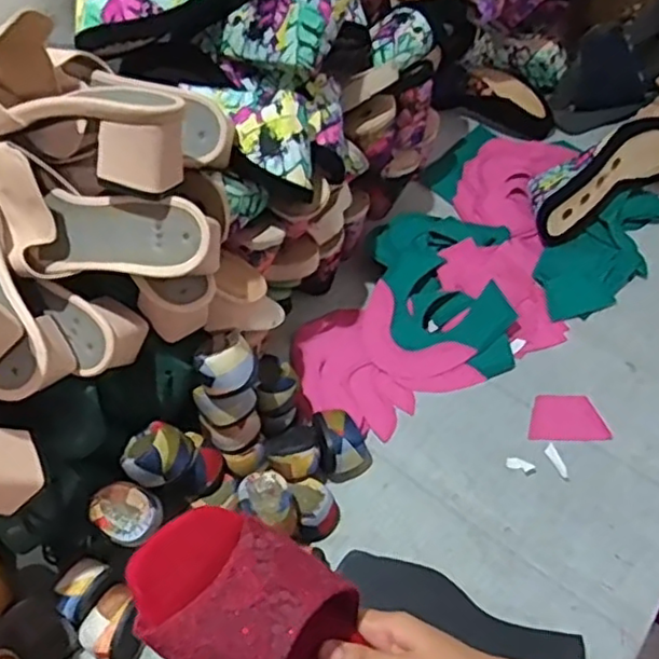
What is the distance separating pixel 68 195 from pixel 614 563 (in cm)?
56.1

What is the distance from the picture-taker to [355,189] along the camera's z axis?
80.7 centimetres

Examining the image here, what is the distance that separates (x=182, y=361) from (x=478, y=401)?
0.311 meters

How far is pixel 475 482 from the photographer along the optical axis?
66.9cm

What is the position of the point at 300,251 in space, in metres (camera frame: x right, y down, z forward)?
(-0.030, -0.079, 0.736)

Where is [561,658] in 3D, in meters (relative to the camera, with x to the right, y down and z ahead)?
(0.194, 0.275, 0.560)

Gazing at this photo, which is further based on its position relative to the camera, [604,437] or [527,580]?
[604,437]

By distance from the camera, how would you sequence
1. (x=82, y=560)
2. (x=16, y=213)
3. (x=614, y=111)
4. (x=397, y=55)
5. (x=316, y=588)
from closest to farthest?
(x=316, y=588) → (x=16, y=213) → (x=82, y=560) → (x=397, y=55) → (x=614, y=111)

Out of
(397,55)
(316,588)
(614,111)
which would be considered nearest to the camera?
(316,588)

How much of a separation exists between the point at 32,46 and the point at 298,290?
35.7 cm

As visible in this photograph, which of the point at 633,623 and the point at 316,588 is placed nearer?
the point at 316,588

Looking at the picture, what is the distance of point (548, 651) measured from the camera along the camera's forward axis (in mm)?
563

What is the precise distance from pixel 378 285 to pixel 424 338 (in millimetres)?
88

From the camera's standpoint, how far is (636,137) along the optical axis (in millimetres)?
856

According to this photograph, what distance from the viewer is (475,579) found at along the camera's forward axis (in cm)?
60.4

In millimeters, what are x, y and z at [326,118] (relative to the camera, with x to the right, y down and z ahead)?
(-3, -198, 679)

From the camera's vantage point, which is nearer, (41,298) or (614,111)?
(41,298)

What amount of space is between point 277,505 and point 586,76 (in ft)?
2.527

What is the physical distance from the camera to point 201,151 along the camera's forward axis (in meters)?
0.576

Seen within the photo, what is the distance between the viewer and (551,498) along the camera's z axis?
64.9 cm

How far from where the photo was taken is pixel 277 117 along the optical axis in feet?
2.035

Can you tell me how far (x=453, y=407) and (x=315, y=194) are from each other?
0.847 feet

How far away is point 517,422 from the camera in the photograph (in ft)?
2.336
